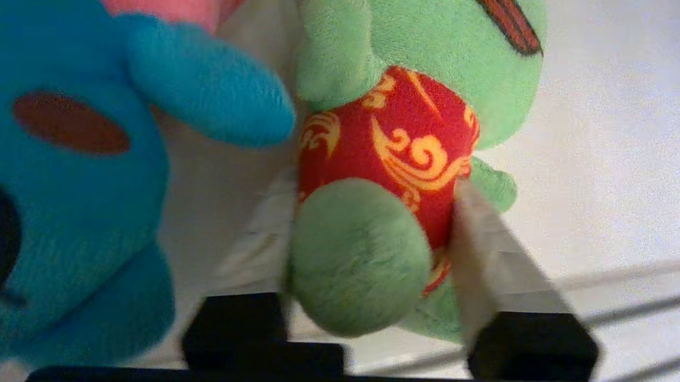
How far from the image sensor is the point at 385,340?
0.585 ft

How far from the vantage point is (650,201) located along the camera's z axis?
0.885 feet

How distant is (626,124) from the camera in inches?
10.83

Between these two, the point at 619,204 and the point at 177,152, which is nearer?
the point at 177,152

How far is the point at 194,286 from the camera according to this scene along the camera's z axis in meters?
0.151

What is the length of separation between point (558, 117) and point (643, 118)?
10.2 centimetres

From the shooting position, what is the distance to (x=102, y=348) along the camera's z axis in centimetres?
8.8

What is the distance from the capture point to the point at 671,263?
0.274 m

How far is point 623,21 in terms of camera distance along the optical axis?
29.9 cm

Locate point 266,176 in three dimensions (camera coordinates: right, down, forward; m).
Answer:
(-0.034, -0.006, 0.167)

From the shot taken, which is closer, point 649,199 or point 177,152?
point 177,152

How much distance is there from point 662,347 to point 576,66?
21.5cm

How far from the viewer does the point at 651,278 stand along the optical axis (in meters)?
0.266

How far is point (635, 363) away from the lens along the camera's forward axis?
24.2 centimetres

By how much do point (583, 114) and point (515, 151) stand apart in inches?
3.13

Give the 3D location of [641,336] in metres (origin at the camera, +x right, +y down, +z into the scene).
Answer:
(0.215, 0.103, 0.249)

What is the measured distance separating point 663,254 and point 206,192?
33.0 centimetres

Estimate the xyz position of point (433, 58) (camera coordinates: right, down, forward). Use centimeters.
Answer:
(3.5, -4.9, 13.1)

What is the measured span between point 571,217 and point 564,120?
0.069 metres

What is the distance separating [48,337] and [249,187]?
92 mm

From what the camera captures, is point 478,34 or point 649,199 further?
point 649,199
